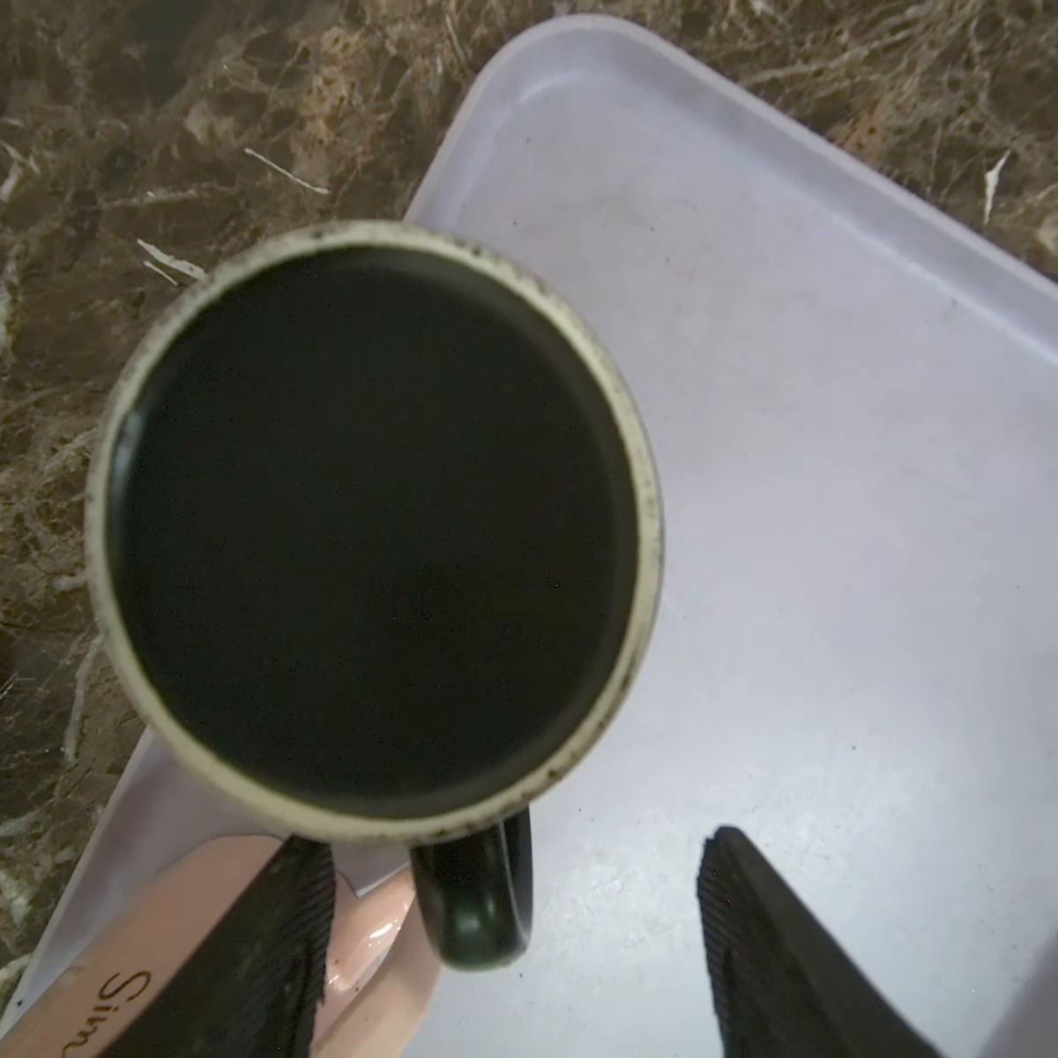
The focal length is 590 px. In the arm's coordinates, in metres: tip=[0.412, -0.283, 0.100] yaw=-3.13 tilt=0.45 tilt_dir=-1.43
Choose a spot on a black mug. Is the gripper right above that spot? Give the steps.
Black mug: at (377, 512)
Spot straight below the gripper: (510, 860)
Offset right in the picture ≈ -0.017 m
Offset up in the picture ≈ 0.053 m
Picture right, in the arm's axes = (cos(yaw), sin(yaw)) = (cos(-3.13), sin(-3.13)) = (-1.000, -0.012)
Picture up, in the arm's axes = (-sin(yaw), cos(yaw)) = (0.012, -1.000)
Move = offset right * picture right + offset up * picture up = -0.017 * (-1.000, -0.012) + 0.053 * (0.012, -1.000) = (0.018, -0.053) m
New position = tip + move = (0.412, -0.283) + (0.018, -0.053) = (0.430, -0.336) m
Distance to move = sqrt(0.018^2 + (-0.053)^2) = 0.056 m
Lined up (within 0.02 m)? 0.056 >= 0.02, so no
